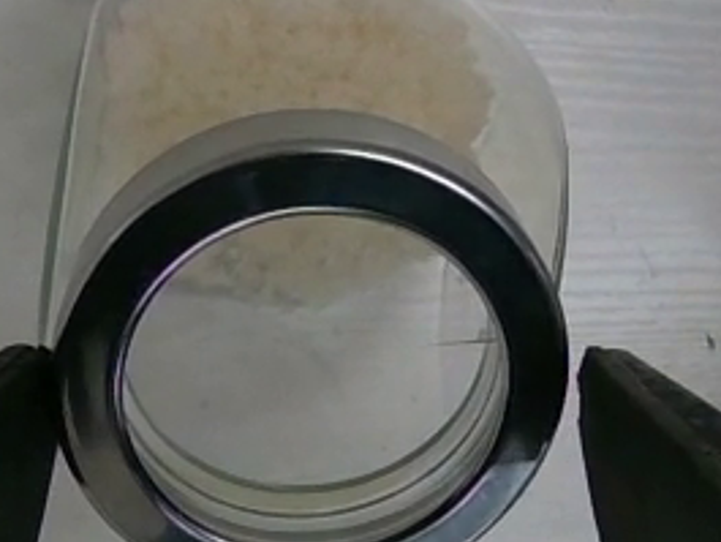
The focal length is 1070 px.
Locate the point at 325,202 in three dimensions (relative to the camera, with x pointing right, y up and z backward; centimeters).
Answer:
(-0.4, 0.9, -13.3)

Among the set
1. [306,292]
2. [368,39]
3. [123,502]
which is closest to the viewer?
[123,502]

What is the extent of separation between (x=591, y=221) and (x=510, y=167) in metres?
0.025

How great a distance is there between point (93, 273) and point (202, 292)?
0.372 feet

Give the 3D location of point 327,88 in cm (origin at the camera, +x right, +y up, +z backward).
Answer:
(-0.7, 4.0, -23.1)

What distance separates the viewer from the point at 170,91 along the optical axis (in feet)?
0.745

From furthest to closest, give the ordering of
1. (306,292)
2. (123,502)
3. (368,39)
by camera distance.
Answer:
(306,292), (368,39), (123,502)

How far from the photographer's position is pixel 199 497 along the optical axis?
15.0 cm

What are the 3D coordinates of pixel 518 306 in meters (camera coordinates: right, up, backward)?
(0.021, -0.005, -0.140)

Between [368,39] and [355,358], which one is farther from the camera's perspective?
[355,358]

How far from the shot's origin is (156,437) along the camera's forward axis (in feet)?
0.498

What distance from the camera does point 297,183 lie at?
0.433 ft

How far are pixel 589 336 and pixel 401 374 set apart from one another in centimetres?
4.7

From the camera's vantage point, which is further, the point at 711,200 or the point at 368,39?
the point at 711,200

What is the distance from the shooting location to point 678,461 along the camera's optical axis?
4.11 inches

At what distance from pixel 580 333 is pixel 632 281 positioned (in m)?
0.018

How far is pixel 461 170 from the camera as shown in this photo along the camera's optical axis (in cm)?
13.8

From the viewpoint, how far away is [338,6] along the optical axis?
0.225 meters

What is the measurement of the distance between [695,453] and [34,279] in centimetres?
17.6

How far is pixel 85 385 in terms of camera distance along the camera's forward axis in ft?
0.453

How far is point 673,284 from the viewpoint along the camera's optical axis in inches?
10.25

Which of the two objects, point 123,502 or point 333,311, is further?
point 333,311

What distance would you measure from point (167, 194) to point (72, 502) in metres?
0.158
